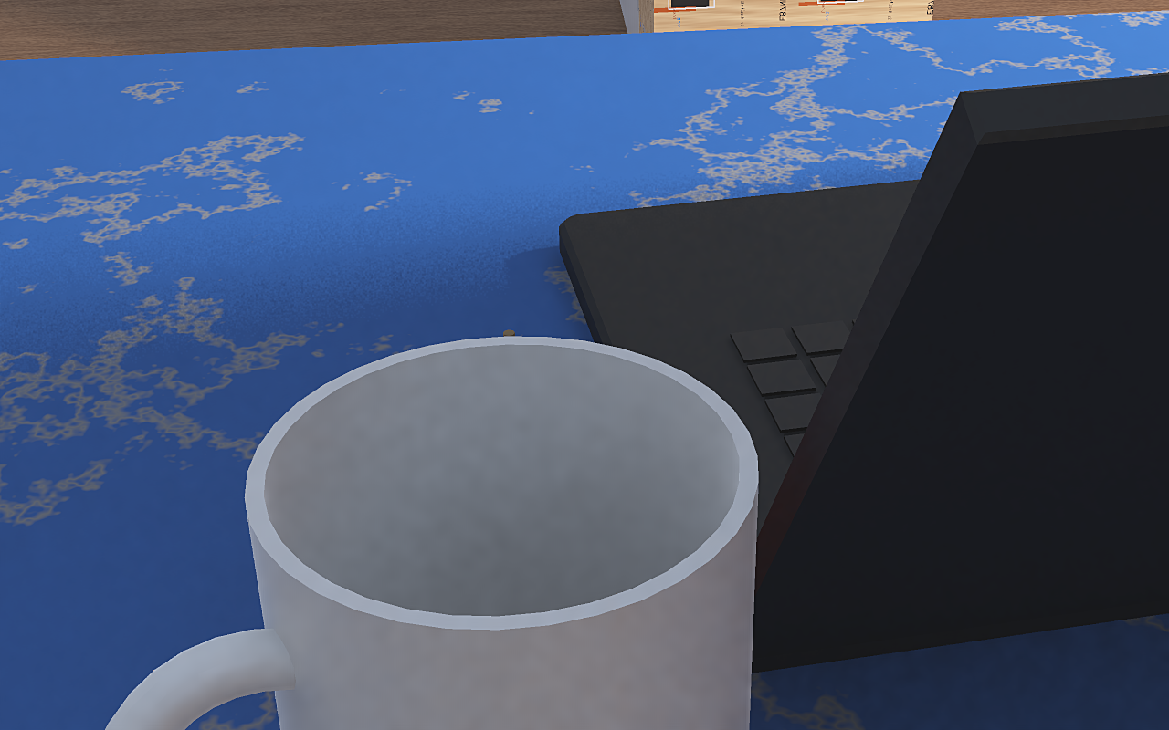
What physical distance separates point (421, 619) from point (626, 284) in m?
0.304

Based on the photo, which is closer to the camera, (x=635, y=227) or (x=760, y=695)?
(x=760, y=695)

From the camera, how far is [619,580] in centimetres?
32.8

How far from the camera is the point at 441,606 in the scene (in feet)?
1.091

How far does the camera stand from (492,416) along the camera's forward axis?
0.314m

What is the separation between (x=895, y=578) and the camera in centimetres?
35.4

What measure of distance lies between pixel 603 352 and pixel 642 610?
70 mm

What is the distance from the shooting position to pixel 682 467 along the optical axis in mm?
302

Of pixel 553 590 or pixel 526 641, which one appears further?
pixel 553 590

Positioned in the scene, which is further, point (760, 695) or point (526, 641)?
point (760, 695)

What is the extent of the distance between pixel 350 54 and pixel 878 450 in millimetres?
511

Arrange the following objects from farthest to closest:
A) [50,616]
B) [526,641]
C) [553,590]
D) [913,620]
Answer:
[50,616] > [913,620] > [553,590] > [526,641]

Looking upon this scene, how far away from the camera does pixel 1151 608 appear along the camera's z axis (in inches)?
15.99

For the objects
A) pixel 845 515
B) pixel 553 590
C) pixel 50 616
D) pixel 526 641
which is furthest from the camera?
pixel 50 616

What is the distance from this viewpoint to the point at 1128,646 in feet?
1.315

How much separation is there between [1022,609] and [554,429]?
13.9 cm

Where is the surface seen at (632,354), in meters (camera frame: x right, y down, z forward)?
(0.009, -0.002, 0.302)

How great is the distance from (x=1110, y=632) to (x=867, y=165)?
27.2 centimetres

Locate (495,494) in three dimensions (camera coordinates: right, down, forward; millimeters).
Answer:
(-17, 25, 323)

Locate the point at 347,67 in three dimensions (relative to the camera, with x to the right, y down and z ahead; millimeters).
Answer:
(-103, -130, 736)

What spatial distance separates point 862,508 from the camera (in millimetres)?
313

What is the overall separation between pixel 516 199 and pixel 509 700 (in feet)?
1.280

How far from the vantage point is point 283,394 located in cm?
50.6
